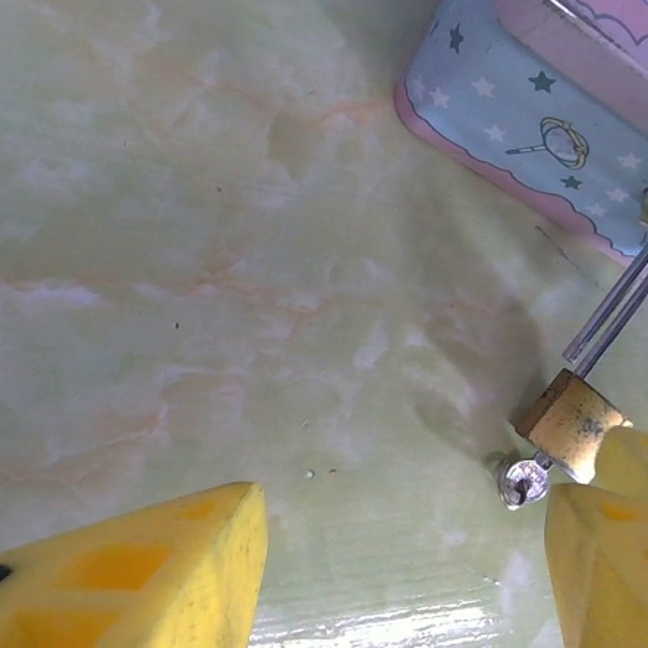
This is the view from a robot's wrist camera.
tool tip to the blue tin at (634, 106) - 101 mm
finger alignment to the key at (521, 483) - Right 37 mm, then down 69 mm
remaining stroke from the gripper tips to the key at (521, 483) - 63 mm
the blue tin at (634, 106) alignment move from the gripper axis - Right 53 mm, then up 45 mm
